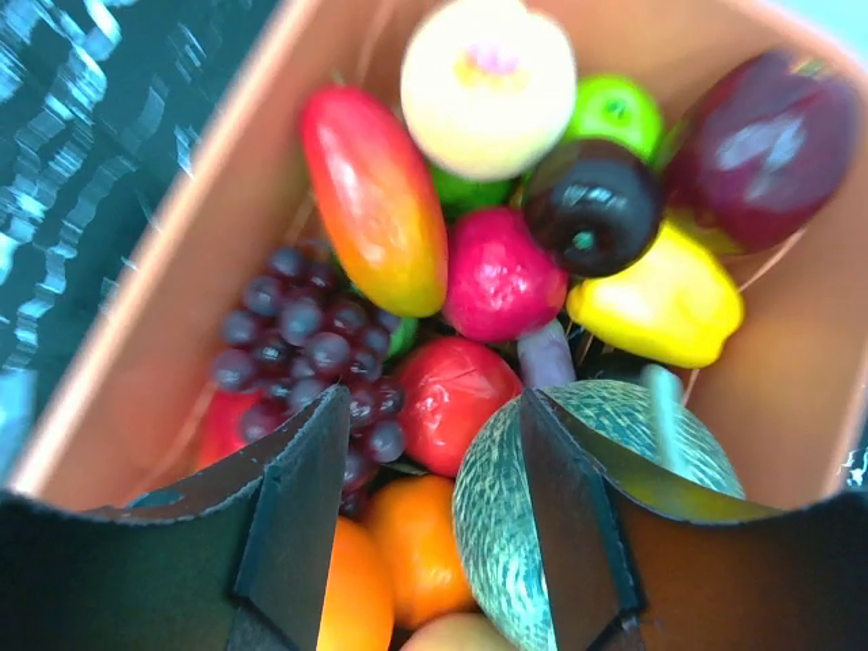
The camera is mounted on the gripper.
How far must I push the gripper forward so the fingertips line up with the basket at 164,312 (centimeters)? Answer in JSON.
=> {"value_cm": 5}
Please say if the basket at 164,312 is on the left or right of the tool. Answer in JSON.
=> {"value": "left"}
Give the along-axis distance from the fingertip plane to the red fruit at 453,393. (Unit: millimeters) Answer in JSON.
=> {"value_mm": 71}
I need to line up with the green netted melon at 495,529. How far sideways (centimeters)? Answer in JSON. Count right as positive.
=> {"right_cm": 2}
